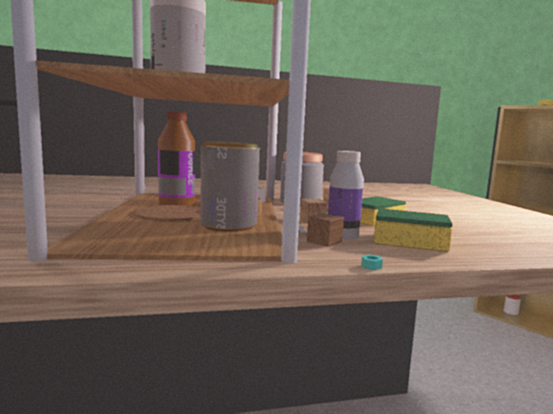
**Tell me how far into the scene the spot at pixel (359, 235) sits, measured from the camera. I need it in inches. Format: JSON**
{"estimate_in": 21.4}

**What's nearer the camera in this picture, the spot at pixel (344, 198) or the bottle near (176, 162)? Format: JSON**
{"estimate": "spot at pixel (344, 198)"}

**Pick the nearer of the sponge near (413, 229) and the spot at pixel (382, 99). Format: JSON**
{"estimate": "sponge near (413, 229)"}

**How far away does the can near (229, 185) sit from the point where this was shot (inches)? Format: JSON**
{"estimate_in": 20.2}

**How much is the distance from the sponge near (413, 229) to the bottle near (176, 162) (inches)? Format: JSON**
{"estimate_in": 14.8}

